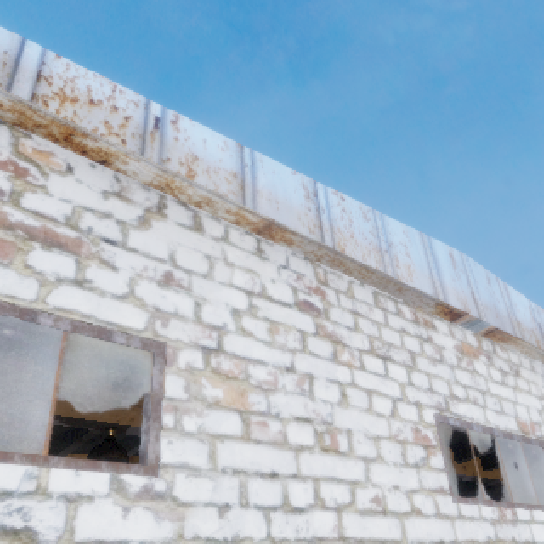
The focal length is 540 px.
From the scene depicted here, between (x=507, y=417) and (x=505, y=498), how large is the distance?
30.6ft

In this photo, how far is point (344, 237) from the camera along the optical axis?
6396 millimetres

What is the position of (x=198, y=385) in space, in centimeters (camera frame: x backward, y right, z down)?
(-446, -57, 92)

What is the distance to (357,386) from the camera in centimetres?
569

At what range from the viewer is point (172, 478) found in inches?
155

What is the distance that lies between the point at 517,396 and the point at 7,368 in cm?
759

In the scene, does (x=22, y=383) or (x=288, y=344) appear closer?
(x=288, y=344)

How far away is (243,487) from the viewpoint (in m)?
4.25

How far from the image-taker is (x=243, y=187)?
18.4 feet

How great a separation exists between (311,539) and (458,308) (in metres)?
4.17

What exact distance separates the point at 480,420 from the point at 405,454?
1878mm

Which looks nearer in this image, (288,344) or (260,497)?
(260,497)

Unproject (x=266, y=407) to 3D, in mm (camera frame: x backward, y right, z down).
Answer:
(-4781, -29, 1197)

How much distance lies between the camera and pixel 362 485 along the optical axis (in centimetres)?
503

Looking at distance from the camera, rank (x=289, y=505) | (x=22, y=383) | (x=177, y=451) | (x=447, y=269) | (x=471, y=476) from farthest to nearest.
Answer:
(x=471, y=476)
(x=22, y=383)
(x=447, y=269)
(x=289, y=505)
(x=177, y=451)

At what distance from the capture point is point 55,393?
854 centimetres

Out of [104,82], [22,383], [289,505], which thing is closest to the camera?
[289,505]

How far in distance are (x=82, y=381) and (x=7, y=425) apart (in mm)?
3081

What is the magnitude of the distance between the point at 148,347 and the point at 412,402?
329 centimetres

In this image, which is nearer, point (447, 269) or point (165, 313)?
point (165, 313)

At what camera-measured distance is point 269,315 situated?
538cm

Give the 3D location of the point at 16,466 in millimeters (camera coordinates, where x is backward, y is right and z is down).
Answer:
(-3393, -1484, 1160)

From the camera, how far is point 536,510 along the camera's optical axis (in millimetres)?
6740
